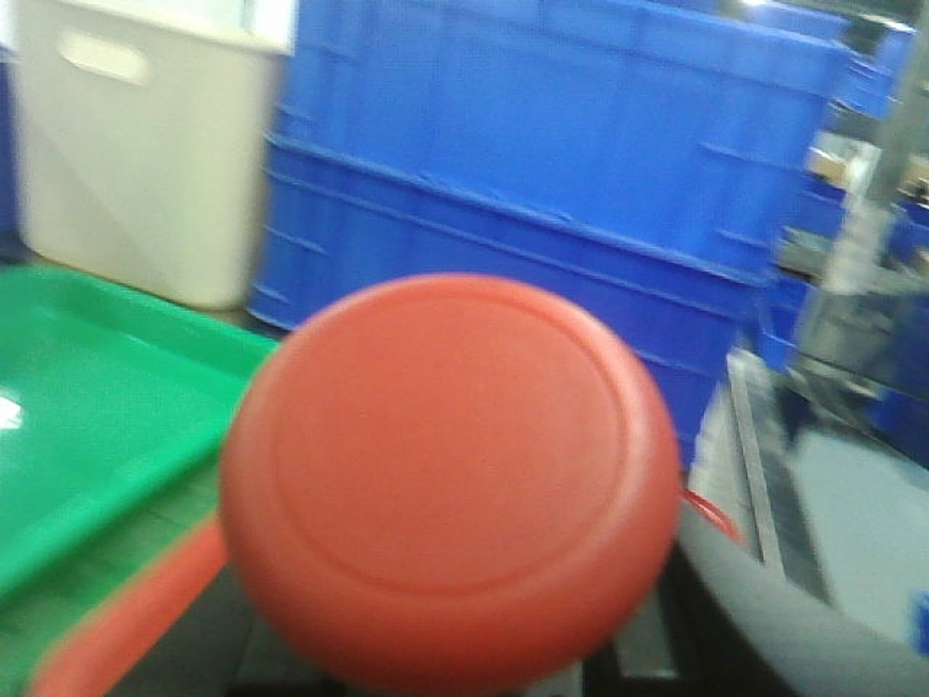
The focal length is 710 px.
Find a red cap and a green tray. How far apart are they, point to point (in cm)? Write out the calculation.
Red cap: pixel (450, 494), depth: about 7.0 cm
Green tray: pixel (124, 384), depth: about 49.3 cm
Gap in the image plane: about 23.4 cm
Depth gap = 49.3 - 7.0 = 42.3 cm
Total distance = sqrt(gap in the image plane^2 + depth gap^2) = sqrt(23.4^2 + 42.3^2) = 48.3 cm
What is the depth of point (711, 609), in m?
0.077
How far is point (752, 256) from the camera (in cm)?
50.8
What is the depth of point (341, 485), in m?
0.070
